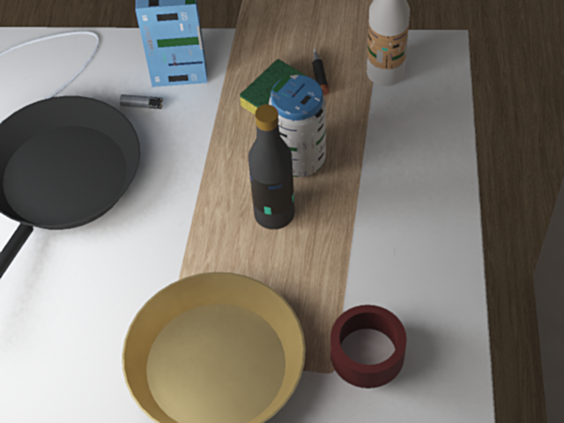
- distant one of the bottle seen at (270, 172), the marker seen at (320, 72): The marker.
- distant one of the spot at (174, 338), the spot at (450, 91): The spot at (450, 91).
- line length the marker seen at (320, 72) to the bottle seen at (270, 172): 1.0 feet.
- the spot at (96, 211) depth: 5.2 feet.
